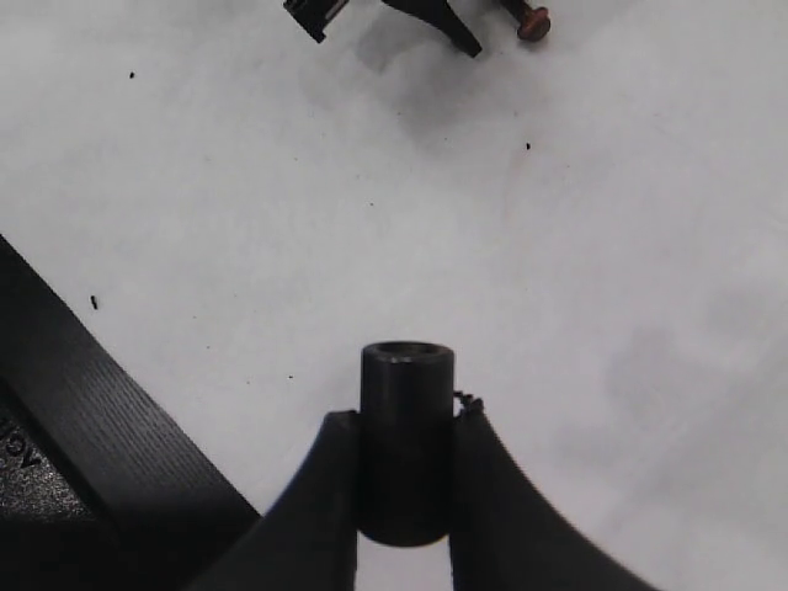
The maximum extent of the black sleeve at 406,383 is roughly 3.5 centimeters.
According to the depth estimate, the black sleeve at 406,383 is 10.5 centimeters from the camera.
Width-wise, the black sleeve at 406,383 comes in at 1.5 centimeters.
